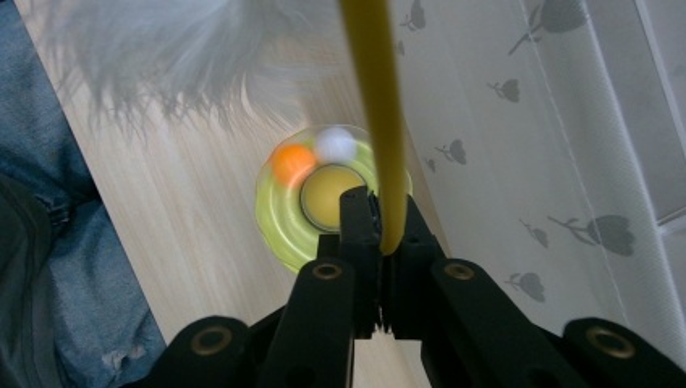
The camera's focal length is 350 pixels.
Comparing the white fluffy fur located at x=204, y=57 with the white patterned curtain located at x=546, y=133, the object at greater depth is the white fluffy fur.
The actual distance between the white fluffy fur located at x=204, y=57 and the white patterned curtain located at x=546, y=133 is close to 0.268 m.
